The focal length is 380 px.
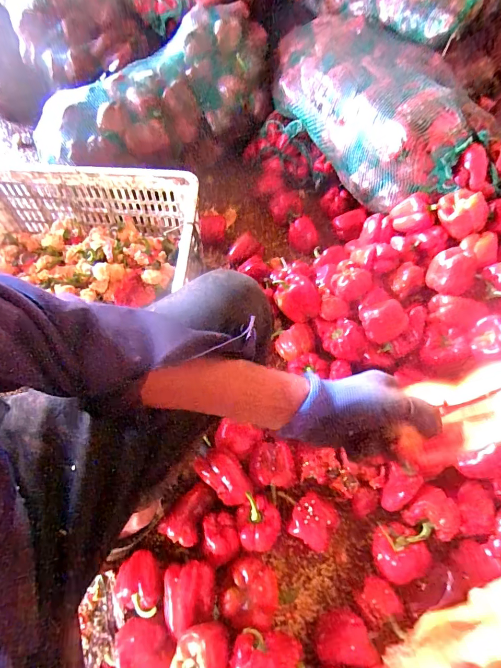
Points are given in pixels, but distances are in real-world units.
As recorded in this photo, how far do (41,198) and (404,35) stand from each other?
1.073 m

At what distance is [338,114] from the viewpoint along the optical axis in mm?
941

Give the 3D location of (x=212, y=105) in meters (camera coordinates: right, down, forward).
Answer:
(-0.112, -0.645, 1.024)

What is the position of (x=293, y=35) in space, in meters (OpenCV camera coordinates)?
(0.120, -0.869, 1.070)

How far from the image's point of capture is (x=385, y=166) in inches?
34.40

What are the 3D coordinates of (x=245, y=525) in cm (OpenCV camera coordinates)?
(-1.4, 32.5, 65.5)

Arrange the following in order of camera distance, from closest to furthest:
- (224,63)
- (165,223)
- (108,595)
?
(108,595) → (165,223) → (224,63)

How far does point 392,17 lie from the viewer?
103.8 centimetres

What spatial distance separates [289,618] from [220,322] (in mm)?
559

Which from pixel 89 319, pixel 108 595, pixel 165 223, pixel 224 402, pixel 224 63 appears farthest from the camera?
pixel 224 63

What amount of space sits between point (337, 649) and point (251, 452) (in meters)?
0.311

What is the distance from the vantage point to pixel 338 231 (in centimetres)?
104.5

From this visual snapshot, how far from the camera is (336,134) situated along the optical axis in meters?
0.961

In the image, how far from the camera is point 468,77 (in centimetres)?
121.0

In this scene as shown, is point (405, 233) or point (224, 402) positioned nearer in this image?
point (224, 402)

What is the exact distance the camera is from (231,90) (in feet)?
3.303

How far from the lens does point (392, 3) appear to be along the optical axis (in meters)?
1.018

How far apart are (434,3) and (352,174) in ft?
1.815

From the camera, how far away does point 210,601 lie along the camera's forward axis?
1.973 ft

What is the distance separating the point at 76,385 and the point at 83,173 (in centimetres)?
59.1

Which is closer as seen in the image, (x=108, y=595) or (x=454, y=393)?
(x=454, y=393)

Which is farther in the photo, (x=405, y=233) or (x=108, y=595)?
(x=405, y=233)

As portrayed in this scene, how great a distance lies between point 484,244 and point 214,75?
0.810 meters
